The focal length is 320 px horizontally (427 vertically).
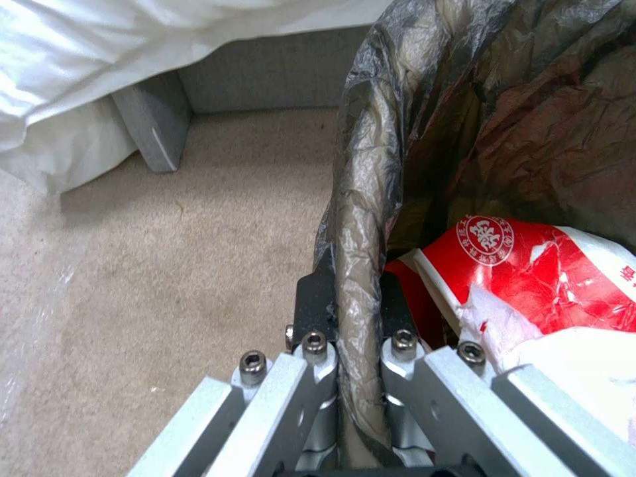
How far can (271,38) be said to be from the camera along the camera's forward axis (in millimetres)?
605

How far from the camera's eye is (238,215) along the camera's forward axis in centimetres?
58.9

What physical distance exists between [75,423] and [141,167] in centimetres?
38.3

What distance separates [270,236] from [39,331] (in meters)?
0.39

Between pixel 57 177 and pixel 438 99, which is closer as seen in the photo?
pixel 438 99

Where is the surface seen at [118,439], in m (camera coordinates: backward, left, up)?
(-0.430, 0.265, -0.200)

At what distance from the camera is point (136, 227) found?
59.8 cm

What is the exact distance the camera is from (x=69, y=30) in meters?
0.43

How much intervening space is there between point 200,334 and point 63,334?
231 millimetres

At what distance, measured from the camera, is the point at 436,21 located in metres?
0.13

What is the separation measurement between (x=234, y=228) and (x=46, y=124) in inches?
13.03

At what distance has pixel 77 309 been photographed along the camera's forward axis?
529mm

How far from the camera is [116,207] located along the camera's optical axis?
625 mm

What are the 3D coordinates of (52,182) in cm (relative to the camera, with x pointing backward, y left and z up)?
(-60.7, 50.2, 8.5)

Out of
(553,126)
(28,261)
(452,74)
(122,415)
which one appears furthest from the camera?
(28,261)

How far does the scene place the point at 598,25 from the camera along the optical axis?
156 mm

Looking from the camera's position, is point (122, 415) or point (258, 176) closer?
point (122, 415)

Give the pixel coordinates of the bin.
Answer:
[530, 277]
